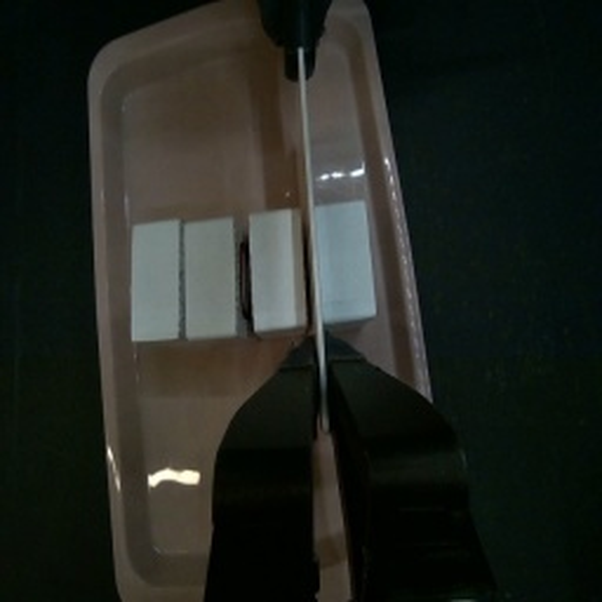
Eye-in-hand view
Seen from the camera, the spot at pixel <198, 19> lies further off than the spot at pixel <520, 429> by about 0.034 metres.
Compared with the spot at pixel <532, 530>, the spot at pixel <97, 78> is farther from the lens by 0.043 metres.
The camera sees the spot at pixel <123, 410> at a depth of 0.187 metres.
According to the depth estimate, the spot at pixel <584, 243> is 0.182 metres from the camera.
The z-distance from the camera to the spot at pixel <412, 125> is 0.195 metres.
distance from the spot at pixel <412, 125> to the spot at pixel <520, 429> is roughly 0.125 metres
